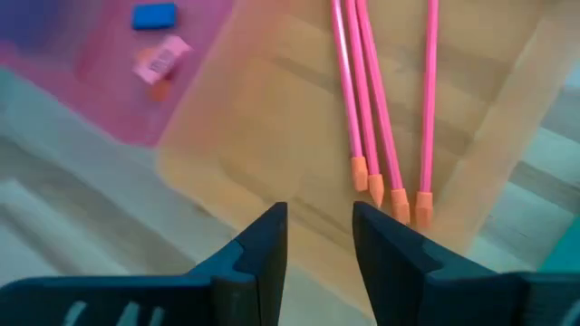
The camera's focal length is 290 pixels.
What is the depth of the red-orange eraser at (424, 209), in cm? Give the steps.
Actual size ≈ 2.6 cm
Endpoints: (424, 192), (424, 227)
Size in the image = 227 − 192 = 35 px
Distance = focal length × actual size / size in the image = 290 × 2.6 / 35 = 21.5 cm
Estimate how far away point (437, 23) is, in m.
0.22
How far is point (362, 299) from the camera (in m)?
0.22
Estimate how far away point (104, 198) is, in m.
0.28
